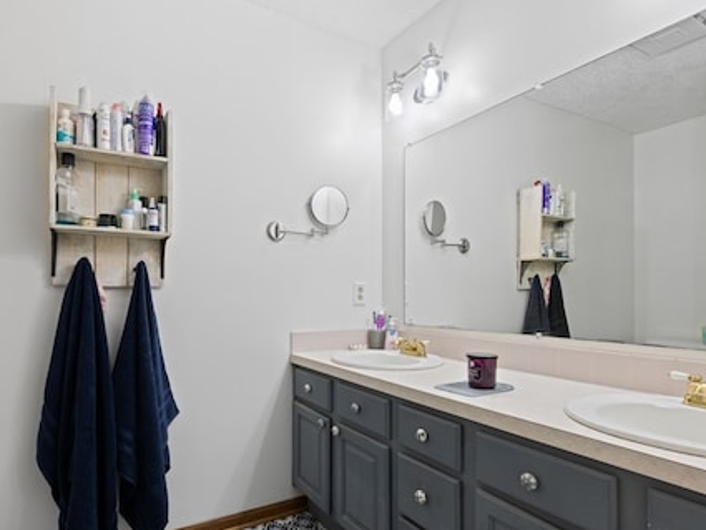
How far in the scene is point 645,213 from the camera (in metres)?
1.47

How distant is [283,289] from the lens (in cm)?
209

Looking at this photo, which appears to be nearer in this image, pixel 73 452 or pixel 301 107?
pixel 73 452

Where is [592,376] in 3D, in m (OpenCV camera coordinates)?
(0.80, 0.38, 1.51)

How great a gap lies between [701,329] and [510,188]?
0.82m

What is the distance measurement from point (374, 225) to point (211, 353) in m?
1.14

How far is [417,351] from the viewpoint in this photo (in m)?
2.04

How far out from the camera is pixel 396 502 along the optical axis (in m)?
1.44

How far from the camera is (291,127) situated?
2.19 meters

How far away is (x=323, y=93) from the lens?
231cm

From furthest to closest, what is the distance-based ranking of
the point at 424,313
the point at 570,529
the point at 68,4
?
the point at 424,313, the point at 68,4, the point at 570,529

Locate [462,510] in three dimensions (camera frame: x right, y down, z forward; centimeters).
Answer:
(31, 71, 121)

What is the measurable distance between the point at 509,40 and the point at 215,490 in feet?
7.65

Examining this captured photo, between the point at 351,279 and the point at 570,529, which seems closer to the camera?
the point at 570,529

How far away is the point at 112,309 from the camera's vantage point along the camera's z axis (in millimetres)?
1645

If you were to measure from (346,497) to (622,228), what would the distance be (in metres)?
1.40

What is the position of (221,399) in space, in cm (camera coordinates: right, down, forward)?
(-62, 63, 188)

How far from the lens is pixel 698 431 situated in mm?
1125

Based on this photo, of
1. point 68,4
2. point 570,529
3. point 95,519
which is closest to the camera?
point 570,529

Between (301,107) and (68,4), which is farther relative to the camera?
(301,107)

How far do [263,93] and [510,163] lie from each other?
3.90 feet

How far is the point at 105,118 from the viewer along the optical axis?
1559mm

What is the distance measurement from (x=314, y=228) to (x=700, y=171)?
147cm
